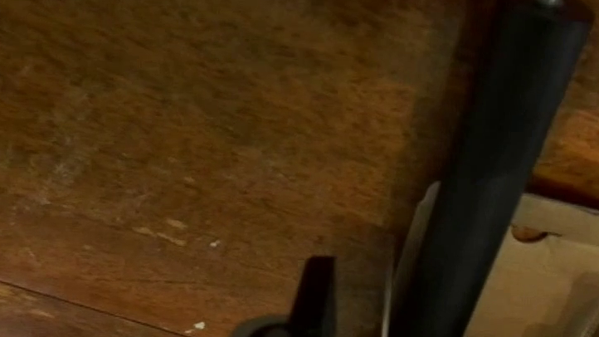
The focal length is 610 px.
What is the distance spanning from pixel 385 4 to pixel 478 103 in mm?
40

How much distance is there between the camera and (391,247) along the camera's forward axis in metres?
0.233

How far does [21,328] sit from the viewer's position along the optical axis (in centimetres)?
29.3

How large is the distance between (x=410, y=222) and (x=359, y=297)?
46 millimetres

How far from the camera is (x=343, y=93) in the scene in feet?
0.657

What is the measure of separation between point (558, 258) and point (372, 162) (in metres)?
0.080

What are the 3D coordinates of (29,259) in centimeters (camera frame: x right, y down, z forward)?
(-11.0, 3.8, 26.6)

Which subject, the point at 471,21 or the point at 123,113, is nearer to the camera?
the point at 471,21

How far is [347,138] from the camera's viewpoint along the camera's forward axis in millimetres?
209

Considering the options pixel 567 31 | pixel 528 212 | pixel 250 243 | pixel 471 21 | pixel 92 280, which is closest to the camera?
pixel 567 31

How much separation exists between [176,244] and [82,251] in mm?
40

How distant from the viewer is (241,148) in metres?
0.219

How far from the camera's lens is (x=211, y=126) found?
21.6 cm

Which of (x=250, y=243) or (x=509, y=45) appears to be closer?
(x=509, y=45)

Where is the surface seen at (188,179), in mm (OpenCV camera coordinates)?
(-40, 4, 230)

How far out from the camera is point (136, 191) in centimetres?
23.7

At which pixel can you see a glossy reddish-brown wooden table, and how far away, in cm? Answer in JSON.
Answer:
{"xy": [179, 119], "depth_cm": 21.6}

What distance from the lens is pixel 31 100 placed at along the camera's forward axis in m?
0.222
